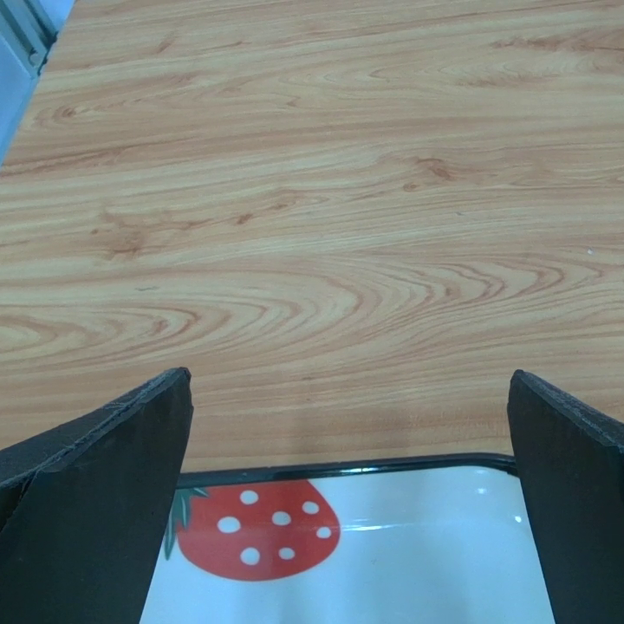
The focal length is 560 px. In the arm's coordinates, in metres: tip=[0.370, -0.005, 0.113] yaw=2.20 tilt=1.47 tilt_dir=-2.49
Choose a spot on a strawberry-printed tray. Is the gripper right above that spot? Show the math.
Strawberry-printed tray: at (391, 542)
Where the gripper would land: (381, 491)
Gap right in the picture ~ 0.003 m
Gap up in the picture ~ -0.018 m
Picture right, in the arm's axes = (cos(yaw), sin(yaw)) = (cos(2.20), sin(2.20)) = (-0.589, 0.808)
Picture up, in the arm's axes = (-sin(yaw), cos(yaw)) = (-0.808, -0.589)
Move = gap right * picture right + gap up * picture up = 0.003 * (-0.589, 0.808) + (-0.018) * (-0.808, -0.589) = (0.013, 0.013) m
Target = tip + move = (0.370, -0.005) + (0.013, 0.013) = (0.383, 0.008) m
Distance to move = sqrt(0.013**2 + 0.013**2) = 0.018 m
Lined up (within 0.02 m)? 0.018 < 0.02, so yes
